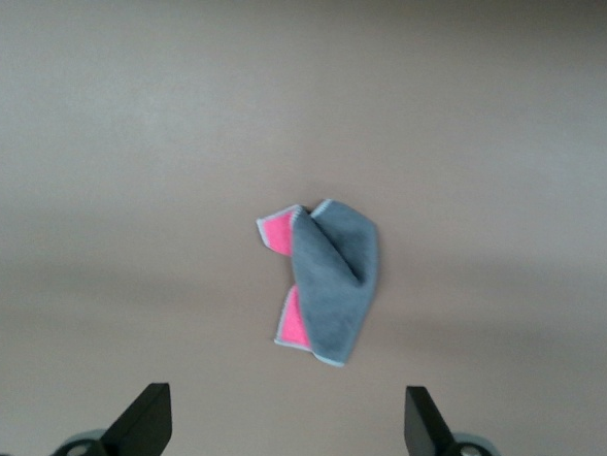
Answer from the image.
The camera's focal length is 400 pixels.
Compute the distance between the fingertips and the towel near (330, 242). -> Roughly 32.9 cm
